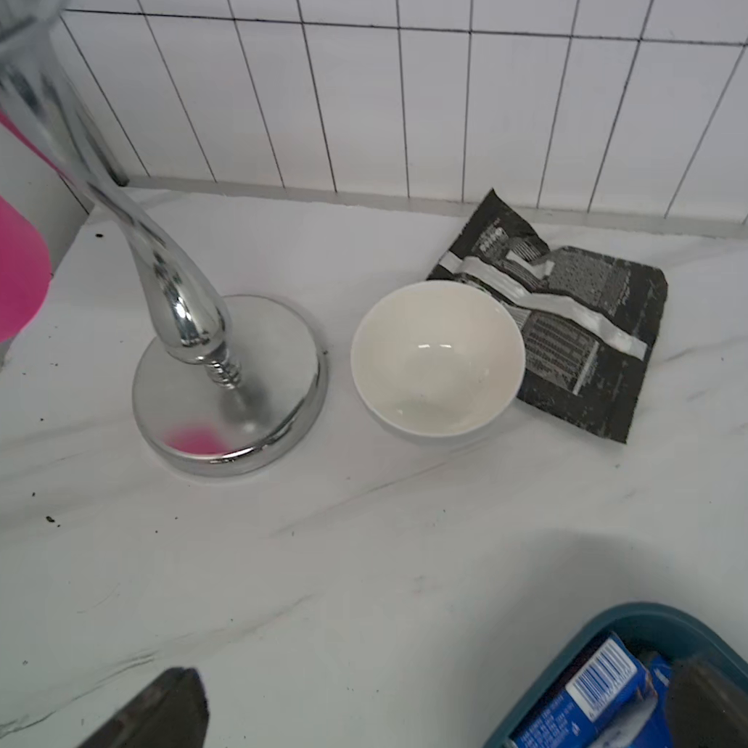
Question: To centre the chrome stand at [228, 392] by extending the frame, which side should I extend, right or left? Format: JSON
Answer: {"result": "left"}

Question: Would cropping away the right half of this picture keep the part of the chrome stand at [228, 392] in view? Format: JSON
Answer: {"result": "yes"}

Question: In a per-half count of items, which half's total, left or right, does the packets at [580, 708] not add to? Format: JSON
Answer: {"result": "left"}

